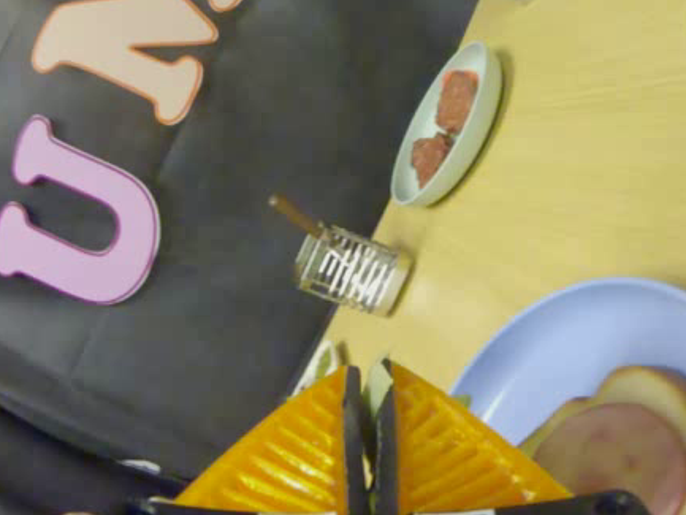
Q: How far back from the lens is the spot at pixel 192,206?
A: approx. 81.7 centimeters
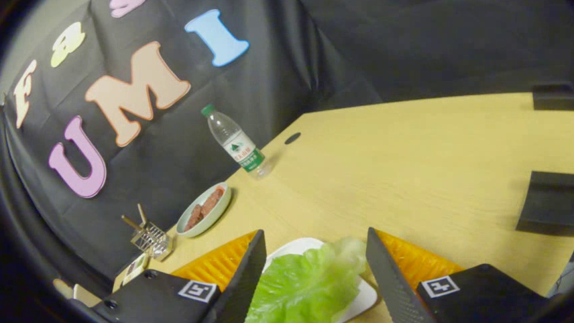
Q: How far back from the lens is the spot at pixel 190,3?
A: approx. 67.1 centimeters
